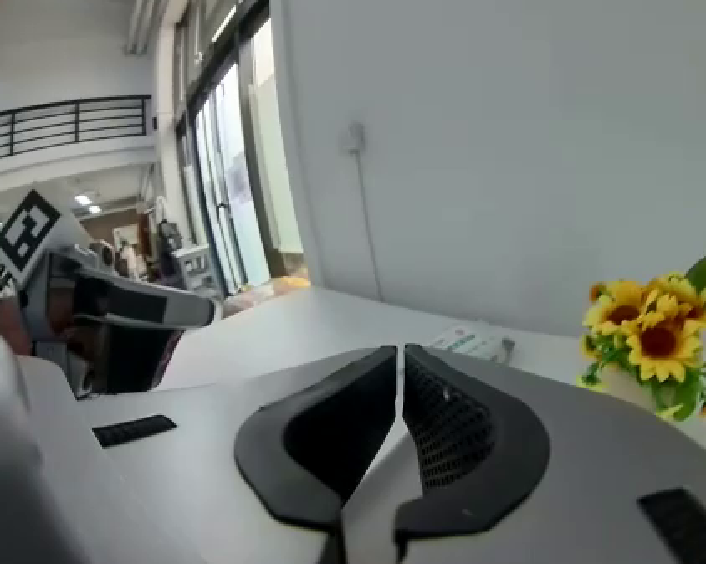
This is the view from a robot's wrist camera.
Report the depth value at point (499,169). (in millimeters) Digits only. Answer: 458
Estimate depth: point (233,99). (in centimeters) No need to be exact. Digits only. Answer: 177
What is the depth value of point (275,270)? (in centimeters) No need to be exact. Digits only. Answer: 196
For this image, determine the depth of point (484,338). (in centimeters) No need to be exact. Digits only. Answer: 38
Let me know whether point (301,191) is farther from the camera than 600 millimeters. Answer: yes
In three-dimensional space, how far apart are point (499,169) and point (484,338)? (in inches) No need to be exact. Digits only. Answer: 14
